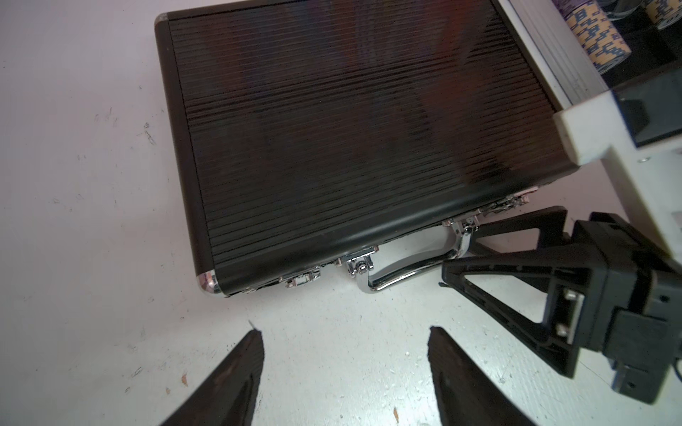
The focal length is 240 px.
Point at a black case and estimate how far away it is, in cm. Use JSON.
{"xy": [358, 119], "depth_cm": 17.7}
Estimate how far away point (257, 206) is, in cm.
15.3
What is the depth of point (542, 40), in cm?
29.0
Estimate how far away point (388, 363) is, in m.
0.195
